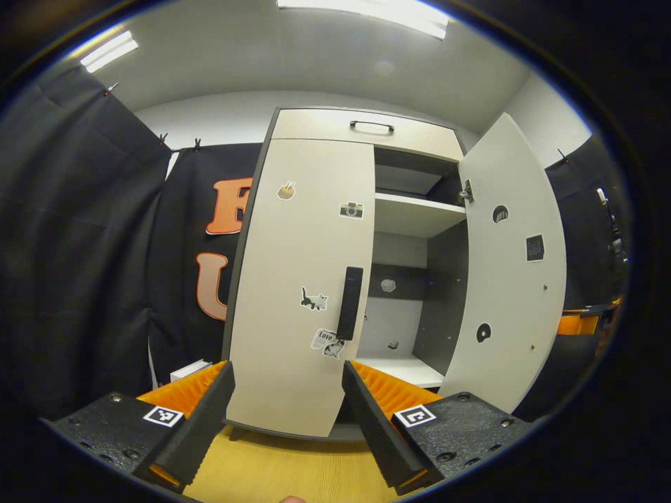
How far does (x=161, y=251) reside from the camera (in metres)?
0.804

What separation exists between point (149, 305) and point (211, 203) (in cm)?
63.8

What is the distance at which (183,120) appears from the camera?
1.435 m

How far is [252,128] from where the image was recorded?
57.57 inches

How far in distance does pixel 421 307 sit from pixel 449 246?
0.260 m

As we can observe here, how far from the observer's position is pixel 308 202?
45.6cm

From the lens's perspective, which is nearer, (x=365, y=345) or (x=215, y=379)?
(x=215, y=379)

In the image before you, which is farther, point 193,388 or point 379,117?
point 379,117

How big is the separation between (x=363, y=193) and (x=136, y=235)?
979 millimetres

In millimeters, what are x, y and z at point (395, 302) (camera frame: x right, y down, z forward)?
(203, 187, 710)

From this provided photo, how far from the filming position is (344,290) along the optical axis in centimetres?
39.6

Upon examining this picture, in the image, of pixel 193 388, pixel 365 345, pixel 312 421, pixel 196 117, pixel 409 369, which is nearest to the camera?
pixel 193 388

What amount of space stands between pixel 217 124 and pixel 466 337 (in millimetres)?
2222

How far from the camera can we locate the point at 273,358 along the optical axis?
0.395m

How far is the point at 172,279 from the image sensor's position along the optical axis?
0.818 m

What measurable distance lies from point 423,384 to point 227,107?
96.54 inches

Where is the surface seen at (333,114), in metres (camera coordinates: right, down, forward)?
(0.017, -0.433, 0.518)

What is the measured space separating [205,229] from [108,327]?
69.8 cm

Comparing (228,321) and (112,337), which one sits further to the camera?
(112,337)

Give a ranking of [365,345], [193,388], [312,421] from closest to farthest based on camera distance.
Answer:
[193,388] < [312,421] < [365,345]

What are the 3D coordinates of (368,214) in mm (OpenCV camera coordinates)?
(70, -85, 454)

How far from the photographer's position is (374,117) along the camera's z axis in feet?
1.687

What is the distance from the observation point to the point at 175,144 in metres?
1.004
